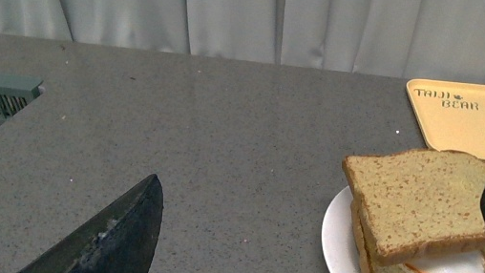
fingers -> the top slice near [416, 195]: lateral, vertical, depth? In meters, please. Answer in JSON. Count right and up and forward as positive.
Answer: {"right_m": 0.114, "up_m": -0.172, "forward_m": 0.193}
